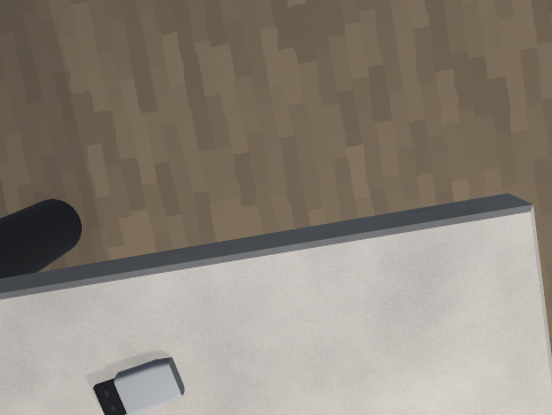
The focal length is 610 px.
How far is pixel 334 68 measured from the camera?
90.7 cm

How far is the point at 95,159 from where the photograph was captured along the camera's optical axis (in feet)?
3.094

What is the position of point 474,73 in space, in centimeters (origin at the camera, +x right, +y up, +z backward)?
(29.5, 19.9, -90.2)

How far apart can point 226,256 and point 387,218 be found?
65mm

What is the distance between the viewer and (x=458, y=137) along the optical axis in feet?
3.016

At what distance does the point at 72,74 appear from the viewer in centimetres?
92.0

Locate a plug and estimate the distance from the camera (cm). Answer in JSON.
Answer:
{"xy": [140, 388], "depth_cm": 22.7}

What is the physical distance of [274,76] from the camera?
0.912 m

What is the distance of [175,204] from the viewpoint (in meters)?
0.952

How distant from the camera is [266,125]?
92.5 centimetres

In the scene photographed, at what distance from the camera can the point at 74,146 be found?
940 millimetres

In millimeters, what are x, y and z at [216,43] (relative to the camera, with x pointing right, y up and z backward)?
(-90, 246, -905)

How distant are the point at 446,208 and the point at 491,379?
0.065 m
